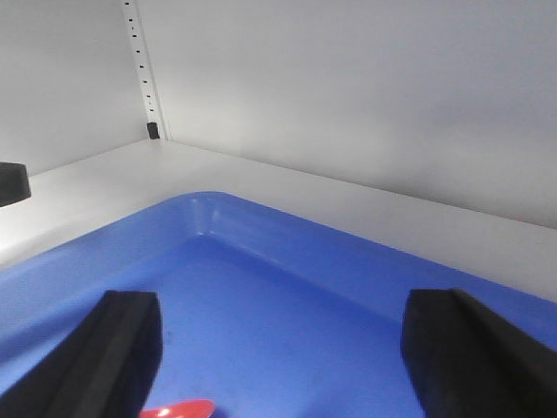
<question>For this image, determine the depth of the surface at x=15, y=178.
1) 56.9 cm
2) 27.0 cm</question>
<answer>2</answer>
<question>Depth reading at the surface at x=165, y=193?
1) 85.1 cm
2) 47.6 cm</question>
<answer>2</answer>
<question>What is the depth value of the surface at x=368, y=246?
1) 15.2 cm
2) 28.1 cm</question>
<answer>2</answer>
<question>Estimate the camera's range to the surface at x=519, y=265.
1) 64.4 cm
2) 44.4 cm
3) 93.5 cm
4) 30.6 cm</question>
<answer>4</answer>
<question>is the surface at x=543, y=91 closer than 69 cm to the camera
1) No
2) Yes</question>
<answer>2</answer>
